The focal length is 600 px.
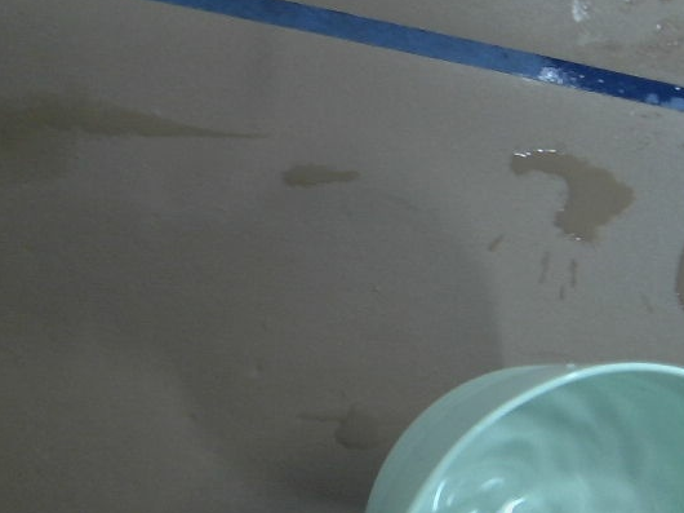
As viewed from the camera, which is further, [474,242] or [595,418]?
[474,242]

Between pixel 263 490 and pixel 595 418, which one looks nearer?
pixel 595 418

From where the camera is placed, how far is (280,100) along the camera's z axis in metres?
0.22

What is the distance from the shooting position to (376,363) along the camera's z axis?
0.759 ft

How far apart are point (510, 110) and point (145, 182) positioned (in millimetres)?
143

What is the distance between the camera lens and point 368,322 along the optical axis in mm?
231

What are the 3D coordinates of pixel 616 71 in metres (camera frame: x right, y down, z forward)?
(0.111, -0.075, 0.248)

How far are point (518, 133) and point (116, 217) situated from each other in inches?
6.18

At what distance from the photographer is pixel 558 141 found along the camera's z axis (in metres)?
0.24

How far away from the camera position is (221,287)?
0.726ft

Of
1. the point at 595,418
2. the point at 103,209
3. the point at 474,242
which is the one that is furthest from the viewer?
the point at 474,242

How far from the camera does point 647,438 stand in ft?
0.62

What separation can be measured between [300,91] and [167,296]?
3.57 inches

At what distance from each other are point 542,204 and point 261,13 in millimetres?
132

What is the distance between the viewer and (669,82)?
0.826ft

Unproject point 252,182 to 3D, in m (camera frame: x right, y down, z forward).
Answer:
(-0.033, -0.027, 0.223)

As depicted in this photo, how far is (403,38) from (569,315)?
0.421 feet

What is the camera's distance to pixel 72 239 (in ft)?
0.70

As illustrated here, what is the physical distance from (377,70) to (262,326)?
0.11 metres

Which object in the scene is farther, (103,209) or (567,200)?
(567,200)

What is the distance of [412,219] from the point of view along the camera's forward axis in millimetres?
233

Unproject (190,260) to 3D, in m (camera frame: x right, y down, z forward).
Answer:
(-0.056, 0.001, 0.219)

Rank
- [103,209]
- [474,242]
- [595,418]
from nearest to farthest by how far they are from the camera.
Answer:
1. [595,418]
2. [103,209]
3. [474,242]
